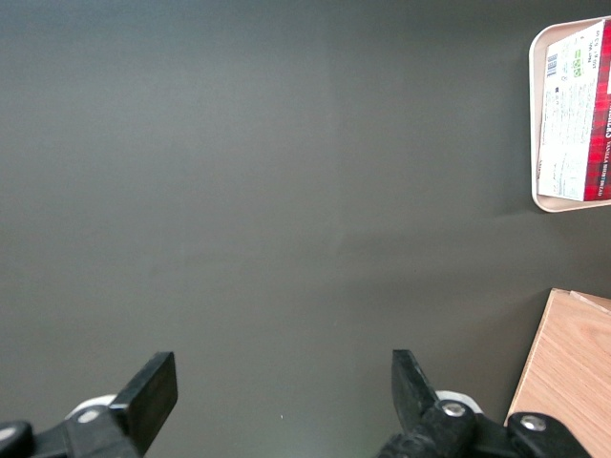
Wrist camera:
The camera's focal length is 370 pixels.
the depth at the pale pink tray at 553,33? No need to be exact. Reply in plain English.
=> The pale pink tray at 553,33 sits 50 cm from the camera.
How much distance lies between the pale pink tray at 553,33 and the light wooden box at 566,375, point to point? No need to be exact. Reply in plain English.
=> A string stretched from the pale pink tray at 553,33 to the light wooden box at 566,375 would measure 47 cm.
